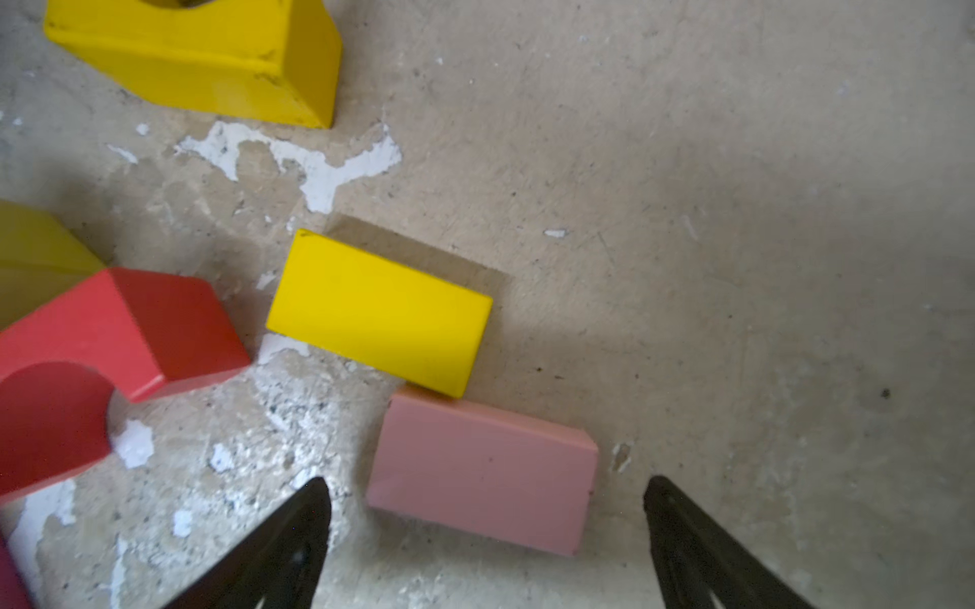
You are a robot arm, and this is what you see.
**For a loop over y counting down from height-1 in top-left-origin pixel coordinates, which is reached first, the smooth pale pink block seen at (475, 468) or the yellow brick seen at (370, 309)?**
The smooth pale pink block.

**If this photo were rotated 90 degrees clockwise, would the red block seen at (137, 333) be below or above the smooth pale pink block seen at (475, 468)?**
Above.

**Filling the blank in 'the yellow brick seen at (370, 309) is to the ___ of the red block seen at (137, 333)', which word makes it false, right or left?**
Left.

